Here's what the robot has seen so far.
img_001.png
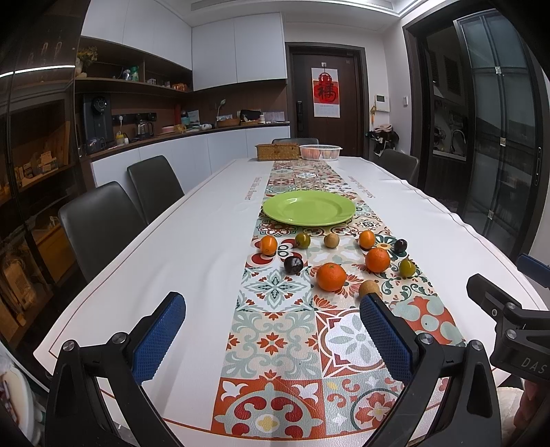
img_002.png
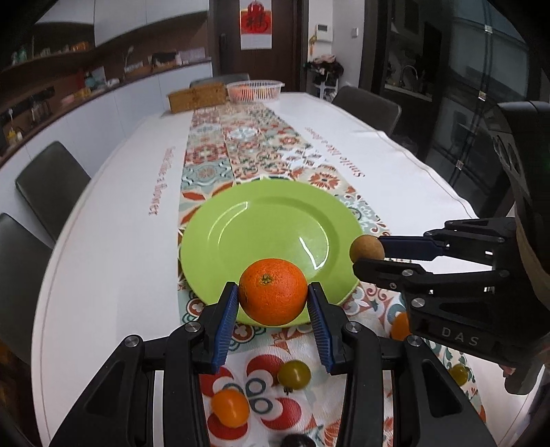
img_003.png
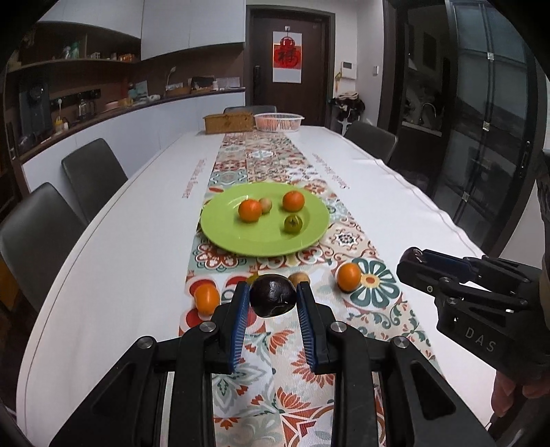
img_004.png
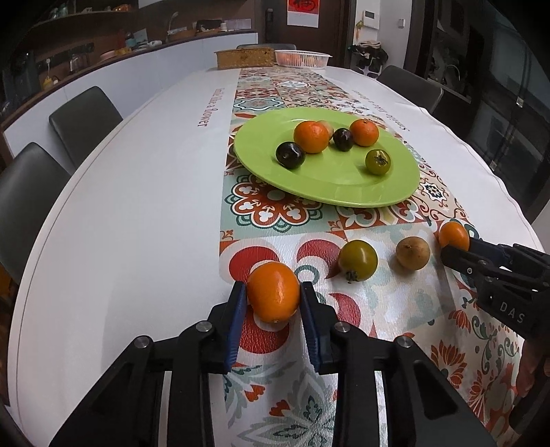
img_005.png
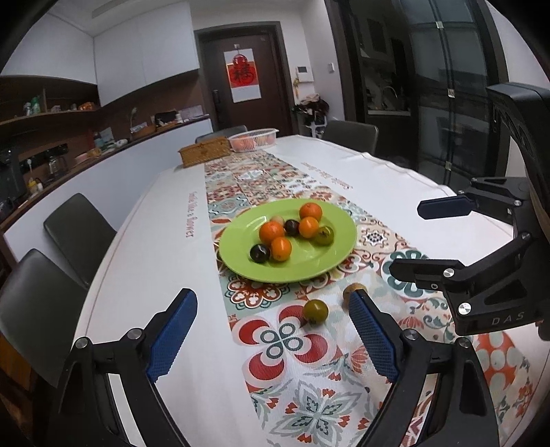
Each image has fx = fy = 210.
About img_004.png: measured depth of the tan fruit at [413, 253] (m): 0.13
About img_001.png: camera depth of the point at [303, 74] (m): 2.07
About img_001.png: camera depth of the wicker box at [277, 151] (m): 1.21
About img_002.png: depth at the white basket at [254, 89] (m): 0.77
